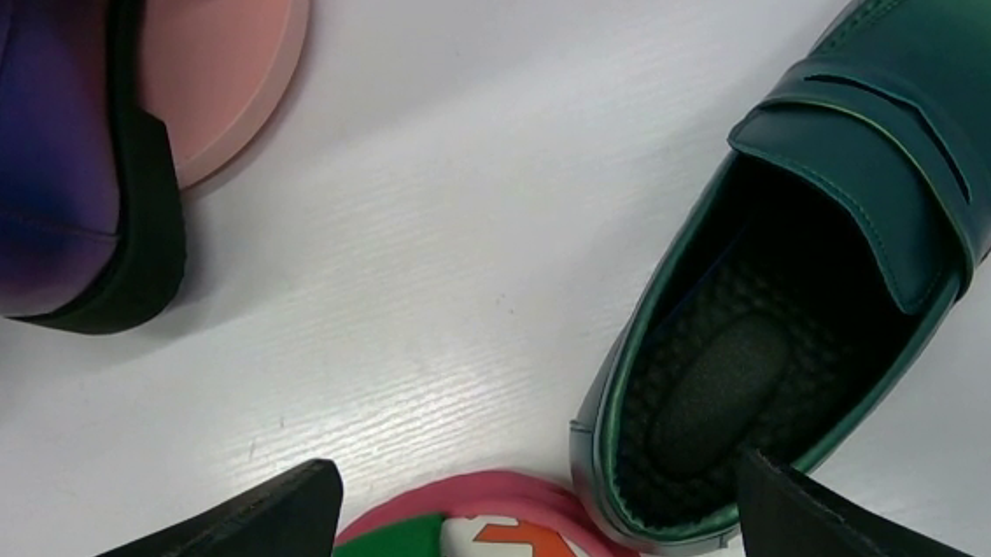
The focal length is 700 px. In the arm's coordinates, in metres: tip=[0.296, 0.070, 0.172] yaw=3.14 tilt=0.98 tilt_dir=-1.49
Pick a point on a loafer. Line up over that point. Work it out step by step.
Loafer: at (878, 176)
Where the gripper would land: (572, 467)
Error right in the image ≈ 0.091 m
Error up in the image ≈ 0.082 m
Image right, in the arm's axes = (cos(yaw), sin(yaw)) = (cos(3.14), sin(3.14)) = (-1.000, 0.002)
Image up, in the arm's axes = (-sin(yaw), cos(yaw)) = (-0.002, -1.000)
Move = error right * image right + error up * image up = 0.091 * (-1.000, 0.002) + 0.082 * (-0.002, -1.000) = (-0.091, -0.082) m
New position = tip + move = (0.296, 0.070) + (-0.091, -0.082) = (0.205, -0.012) m
Length of the move = sqrt((-0.091)^2 + (-0.082)^2) = 0.122 m
Lined up already (within 0.02 m)? 0.122 >= 0.02, so no
